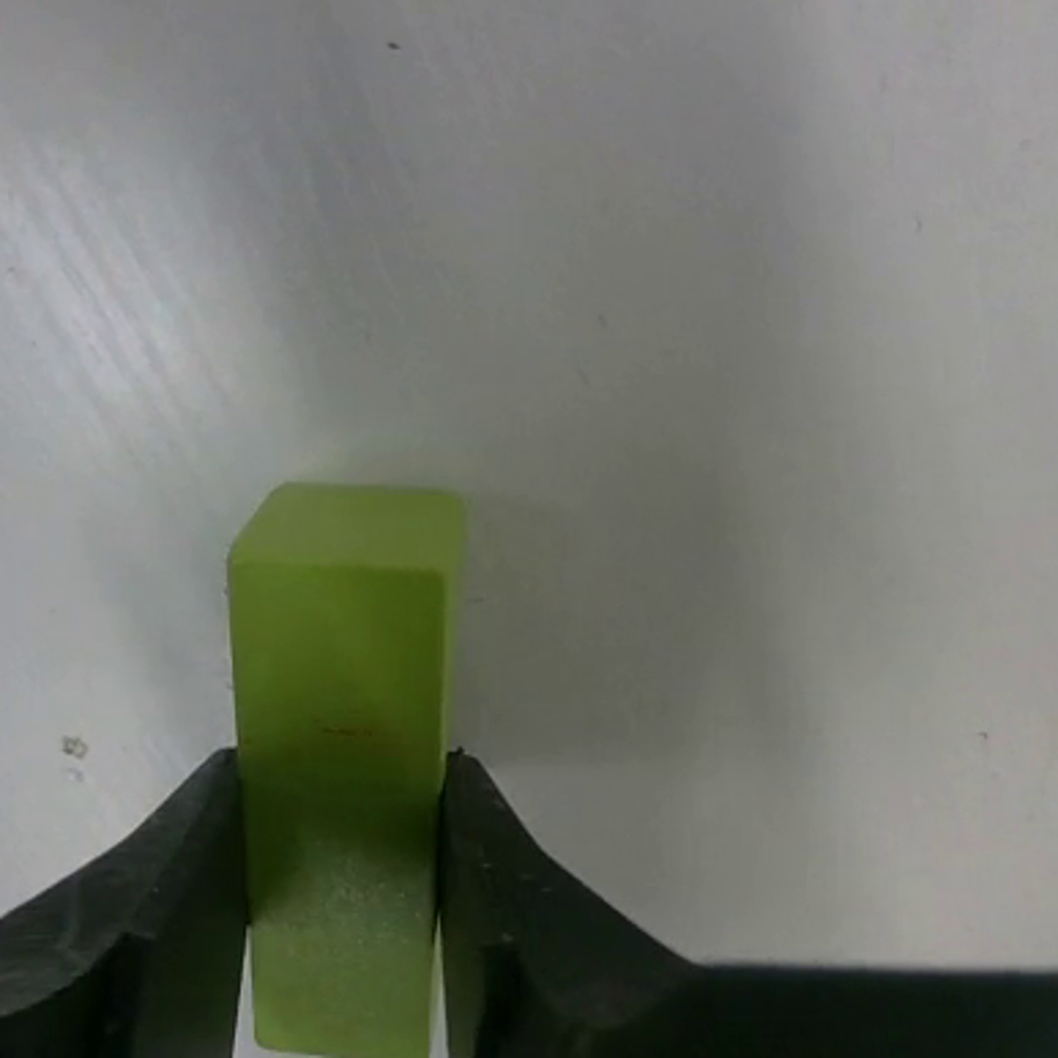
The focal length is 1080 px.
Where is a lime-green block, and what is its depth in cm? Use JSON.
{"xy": [343, 572], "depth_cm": 11.3}
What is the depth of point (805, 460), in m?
0.13
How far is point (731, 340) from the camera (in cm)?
12.3
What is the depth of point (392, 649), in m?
0.12
